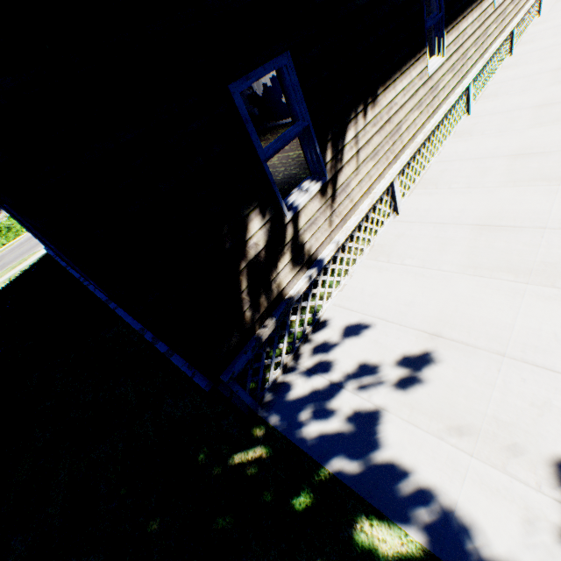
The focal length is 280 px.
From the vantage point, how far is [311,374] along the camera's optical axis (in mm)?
4184

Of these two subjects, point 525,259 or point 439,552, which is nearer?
point 439,552

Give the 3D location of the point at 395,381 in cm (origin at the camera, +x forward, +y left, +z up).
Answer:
(363, -149, -131)

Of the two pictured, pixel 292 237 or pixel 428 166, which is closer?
pixel 292 237

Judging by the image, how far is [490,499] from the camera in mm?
2555

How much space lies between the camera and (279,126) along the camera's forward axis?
12.7 metres

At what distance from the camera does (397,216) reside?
20.1ft

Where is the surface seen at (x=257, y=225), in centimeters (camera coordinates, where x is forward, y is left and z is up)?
(339, 28, 66)

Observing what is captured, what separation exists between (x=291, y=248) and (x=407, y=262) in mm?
2420

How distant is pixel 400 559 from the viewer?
8.24 ft

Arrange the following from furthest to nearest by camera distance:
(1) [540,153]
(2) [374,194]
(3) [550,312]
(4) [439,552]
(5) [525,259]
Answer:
(1) [540,153], (2) [374,194], (5) [525,259], (3) [550,312], (4) [439,552]

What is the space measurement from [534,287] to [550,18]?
15610 mm

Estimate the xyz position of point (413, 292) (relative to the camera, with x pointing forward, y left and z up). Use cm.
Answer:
(453, -214, -19)

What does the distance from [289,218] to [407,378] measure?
257 centimetres

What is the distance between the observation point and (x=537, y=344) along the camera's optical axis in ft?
10.8

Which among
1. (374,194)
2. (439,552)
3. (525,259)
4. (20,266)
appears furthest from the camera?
(20,266)

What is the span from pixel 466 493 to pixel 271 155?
4047mm

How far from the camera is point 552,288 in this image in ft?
12.1

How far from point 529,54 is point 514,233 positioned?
33.1 ft

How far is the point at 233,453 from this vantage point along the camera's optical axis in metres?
3.80

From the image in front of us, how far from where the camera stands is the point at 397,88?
5.07 metres

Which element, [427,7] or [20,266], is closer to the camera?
[427,7]

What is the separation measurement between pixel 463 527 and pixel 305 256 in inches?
129
